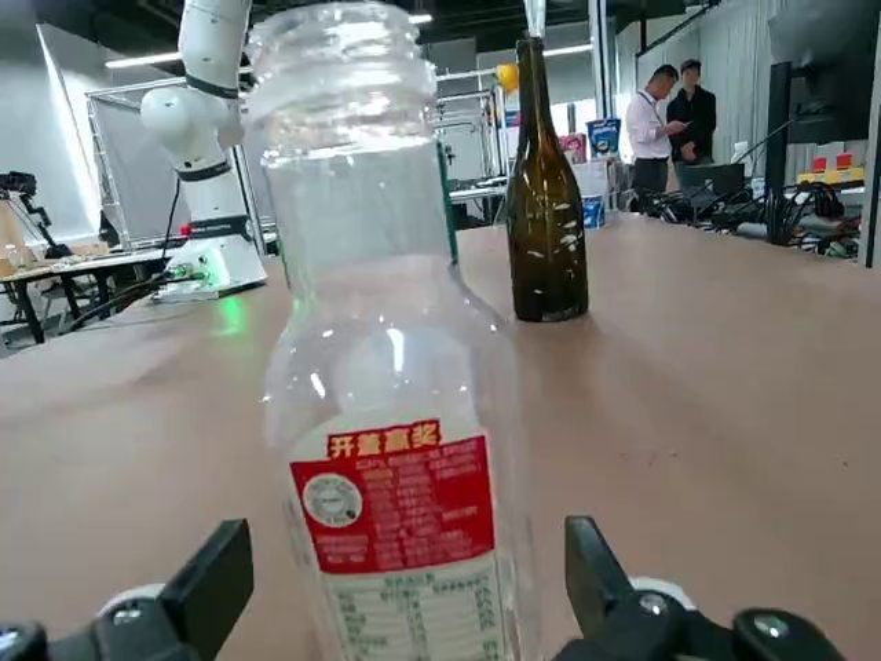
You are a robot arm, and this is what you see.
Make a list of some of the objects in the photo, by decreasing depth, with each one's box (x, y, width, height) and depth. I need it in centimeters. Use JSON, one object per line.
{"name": "black monitor", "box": [680, 162, 66, 35], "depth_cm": 138.1}
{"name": "blue snack bag", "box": [586, 118, 35, 40], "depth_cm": 136.8}
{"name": "black monitor", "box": [769, 0, 112, 143], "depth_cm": 107.0}
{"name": "brown glass bottle", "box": [507, 37, 82, 285], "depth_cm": 56.4}
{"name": "clear glass bottle", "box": [248, 3, 292, 658], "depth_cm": 10.8}

